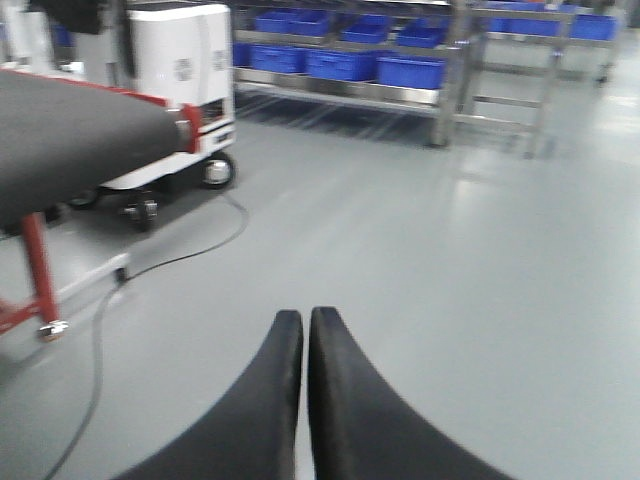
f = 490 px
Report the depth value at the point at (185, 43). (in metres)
1.953 metres
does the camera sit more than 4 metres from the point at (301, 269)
no
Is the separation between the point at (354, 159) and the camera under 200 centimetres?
no
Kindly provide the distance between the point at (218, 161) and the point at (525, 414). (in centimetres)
166.9 centimetres
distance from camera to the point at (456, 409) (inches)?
49.1 inches
